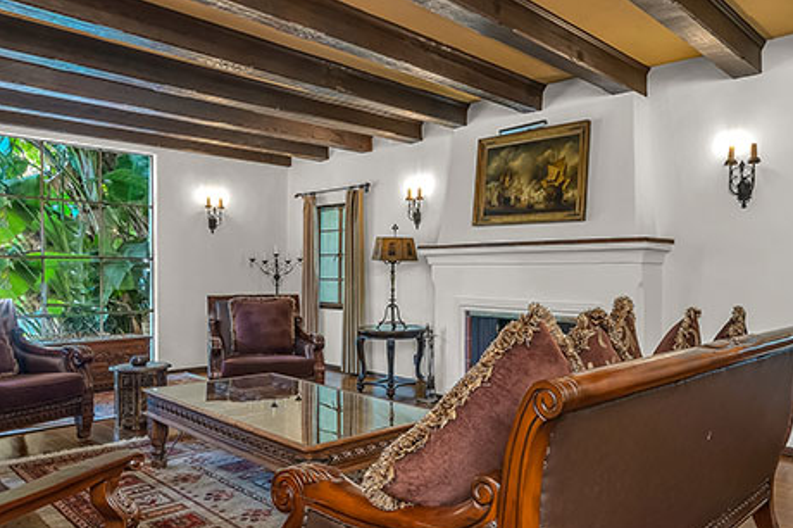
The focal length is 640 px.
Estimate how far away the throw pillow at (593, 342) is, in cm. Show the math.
Opposite edges: (583, 311), (604, 366)
Real size ≈ 16.1 cm
Apparent size = √((604 - 583)² + (366 - 311)²) = 59 px
Distance from the camera = focal length × real size / apparent size = 640 × 16.1 / 59 = 174.6 cm
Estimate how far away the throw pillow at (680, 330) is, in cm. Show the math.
Opposite edges: (697, 308), (658, 354)
Real size ≈ 21.6 cm
Apparent size = √((697 - 658)² + (354 - 308)²) = 60 px
Distance from the camera = focal length × real size / apparent size = 640 × 21.6 / 60 = 230.4 cm
